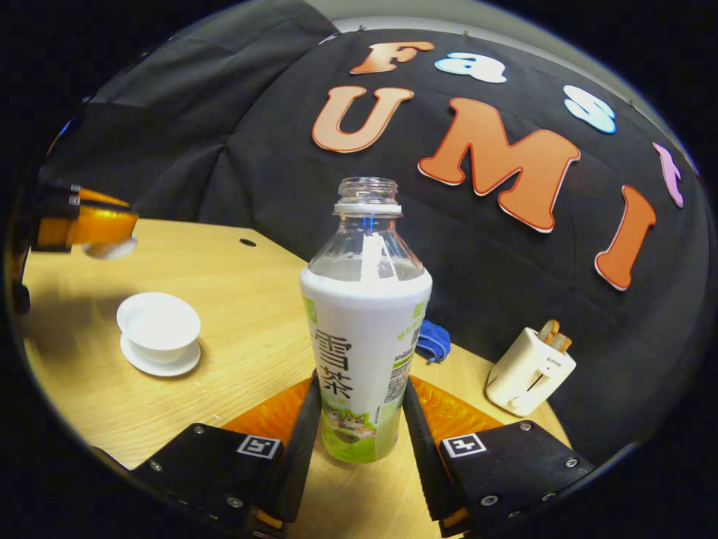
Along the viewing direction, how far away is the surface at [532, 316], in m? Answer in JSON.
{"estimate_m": 0.399}

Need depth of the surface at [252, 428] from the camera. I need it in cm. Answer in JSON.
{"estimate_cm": 7.5}

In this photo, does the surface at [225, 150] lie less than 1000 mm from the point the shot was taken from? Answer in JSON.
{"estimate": true}

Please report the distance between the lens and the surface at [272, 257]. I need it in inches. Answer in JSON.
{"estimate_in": 22.6}

